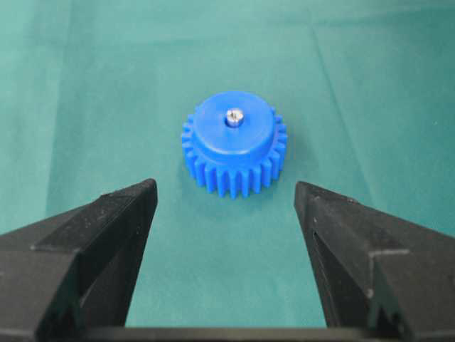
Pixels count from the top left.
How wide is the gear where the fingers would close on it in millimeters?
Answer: Around 76 mm across.
